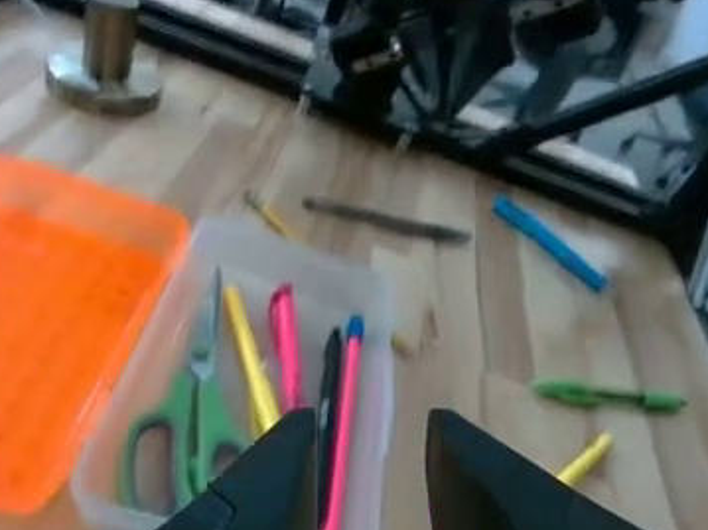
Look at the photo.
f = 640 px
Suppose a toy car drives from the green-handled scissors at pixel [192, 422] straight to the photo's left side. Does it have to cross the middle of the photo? no
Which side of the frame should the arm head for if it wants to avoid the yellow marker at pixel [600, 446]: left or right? left
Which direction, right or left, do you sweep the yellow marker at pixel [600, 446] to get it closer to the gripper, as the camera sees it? left
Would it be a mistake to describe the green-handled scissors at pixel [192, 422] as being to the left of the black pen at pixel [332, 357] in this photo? no
